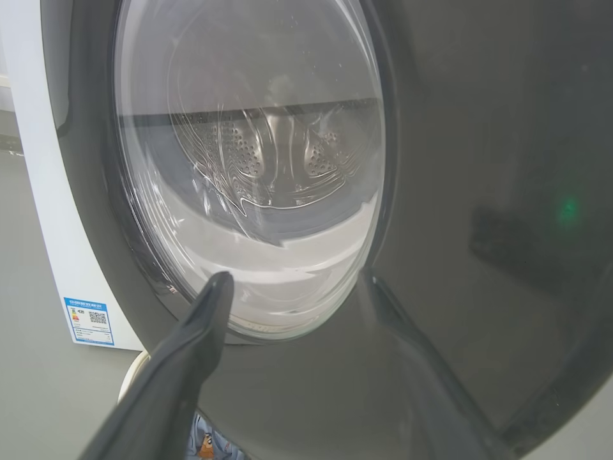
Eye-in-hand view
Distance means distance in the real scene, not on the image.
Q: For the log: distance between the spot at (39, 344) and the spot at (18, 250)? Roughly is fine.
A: Approximately 0.30 m.
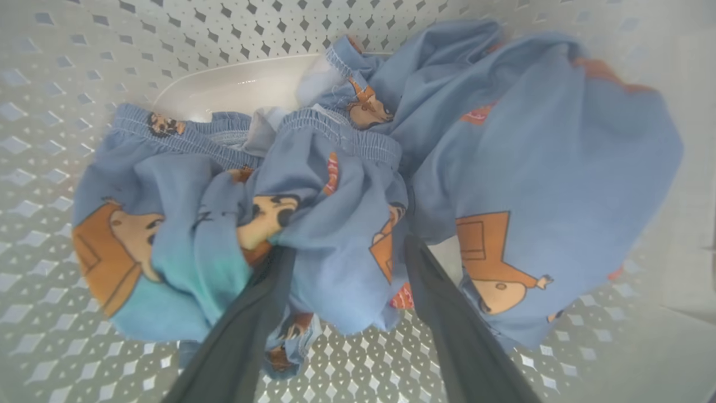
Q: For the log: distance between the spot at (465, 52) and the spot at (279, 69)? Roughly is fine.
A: Approximately 0.10 m.
